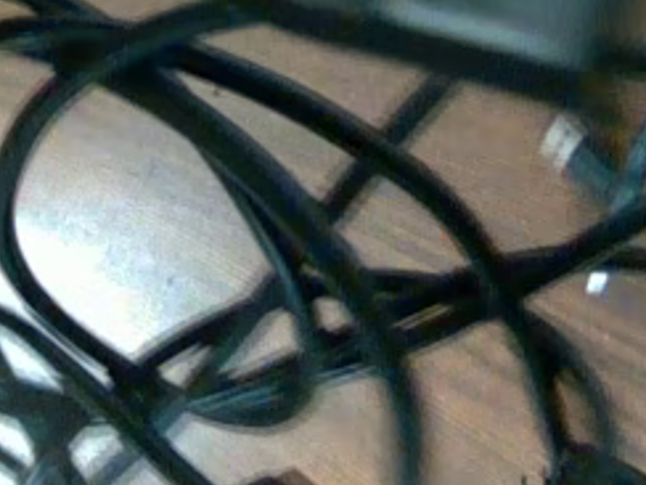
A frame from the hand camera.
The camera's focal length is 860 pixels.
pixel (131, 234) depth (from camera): 398 millimeters.
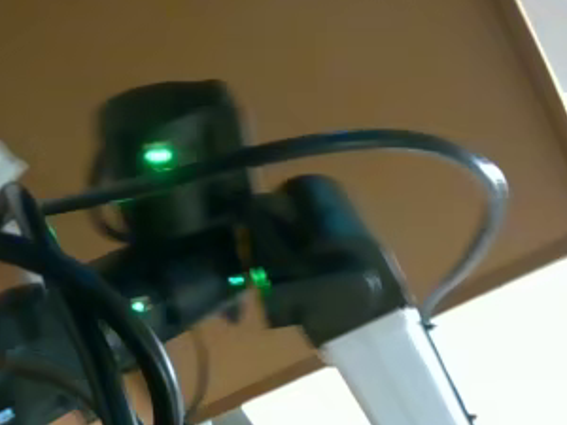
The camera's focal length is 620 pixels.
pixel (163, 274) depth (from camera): 298 millimeters.
